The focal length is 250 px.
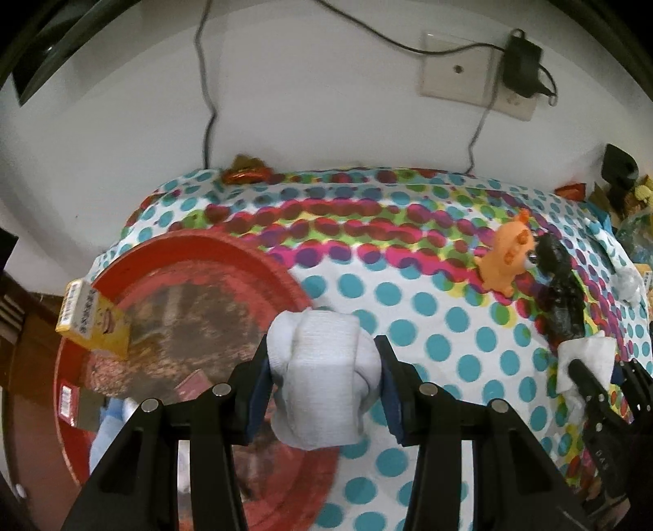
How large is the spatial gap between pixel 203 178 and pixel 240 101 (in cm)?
12.1

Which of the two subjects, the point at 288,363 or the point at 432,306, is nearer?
the point at 288,363

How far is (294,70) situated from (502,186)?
1.083 feet

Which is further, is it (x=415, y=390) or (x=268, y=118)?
(x=268, y=118)

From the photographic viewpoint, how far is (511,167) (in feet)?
0.925

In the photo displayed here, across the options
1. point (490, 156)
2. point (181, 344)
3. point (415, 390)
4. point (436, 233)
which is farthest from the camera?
point (490, 156)

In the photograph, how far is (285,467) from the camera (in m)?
0.147

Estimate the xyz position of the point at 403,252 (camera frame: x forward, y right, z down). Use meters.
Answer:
(0.243, 0.079, -0.025)

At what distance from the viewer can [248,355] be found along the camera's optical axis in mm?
199

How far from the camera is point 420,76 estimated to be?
0.202 metres

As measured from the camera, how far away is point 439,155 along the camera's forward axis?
0.960 ft

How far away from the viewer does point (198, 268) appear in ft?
0.818

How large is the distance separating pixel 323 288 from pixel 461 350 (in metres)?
0.137

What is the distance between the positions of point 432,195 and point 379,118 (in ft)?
0.384

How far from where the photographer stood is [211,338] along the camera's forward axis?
0.208 meters

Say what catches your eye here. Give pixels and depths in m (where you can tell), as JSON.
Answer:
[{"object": "round red tray", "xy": [196, 253], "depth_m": 0.244}, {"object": "rolled white sock", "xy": [322, 380], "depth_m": 0.079}, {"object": "yellow box", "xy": [92, 322]}]

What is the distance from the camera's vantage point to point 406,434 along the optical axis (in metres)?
0.059

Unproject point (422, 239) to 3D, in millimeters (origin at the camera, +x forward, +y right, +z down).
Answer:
(249, 102, -39)
